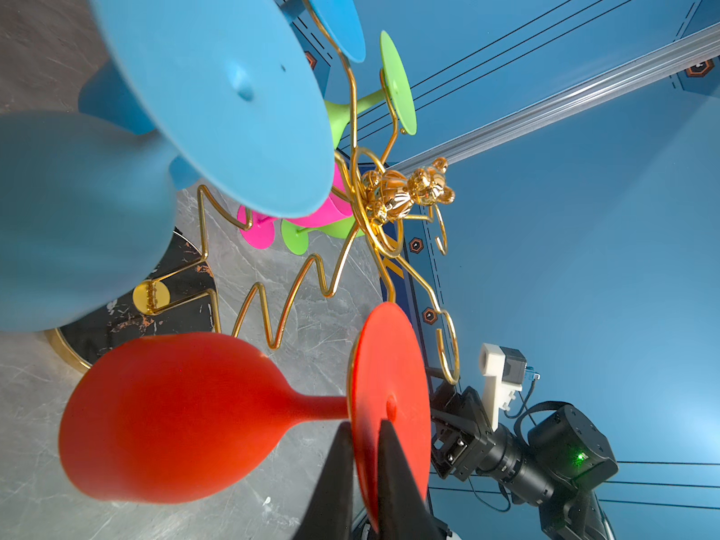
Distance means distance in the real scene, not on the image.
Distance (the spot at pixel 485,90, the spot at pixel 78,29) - 68.6 centimetres.
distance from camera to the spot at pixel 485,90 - 66.3 centimetres.
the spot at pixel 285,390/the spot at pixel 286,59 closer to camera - The spot at pixel 286,59.
